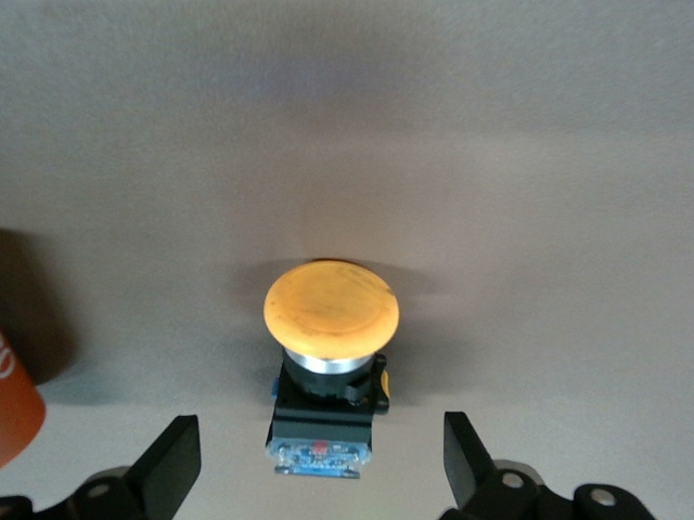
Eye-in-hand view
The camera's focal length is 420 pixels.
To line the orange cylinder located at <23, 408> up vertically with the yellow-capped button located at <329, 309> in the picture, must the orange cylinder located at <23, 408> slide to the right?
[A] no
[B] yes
B
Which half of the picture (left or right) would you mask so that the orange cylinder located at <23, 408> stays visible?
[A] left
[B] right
B
